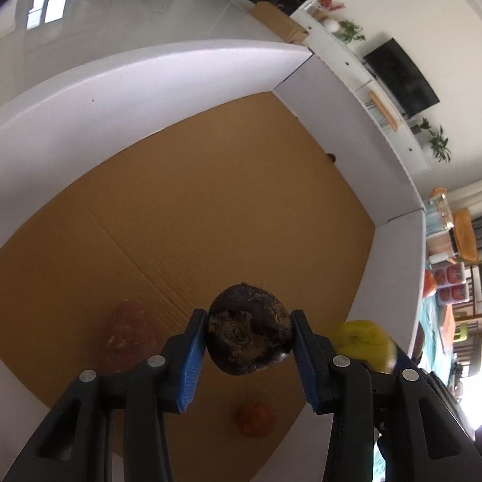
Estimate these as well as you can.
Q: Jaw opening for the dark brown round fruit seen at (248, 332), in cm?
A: 3.8
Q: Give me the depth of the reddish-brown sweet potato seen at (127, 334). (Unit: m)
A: 0.116
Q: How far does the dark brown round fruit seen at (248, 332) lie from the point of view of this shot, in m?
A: 0.092
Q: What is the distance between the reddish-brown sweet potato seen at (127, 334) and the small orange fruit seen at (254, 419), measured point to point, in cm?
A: 11.4
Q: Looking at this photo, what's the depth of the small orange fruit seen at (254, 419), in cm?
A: 15.0
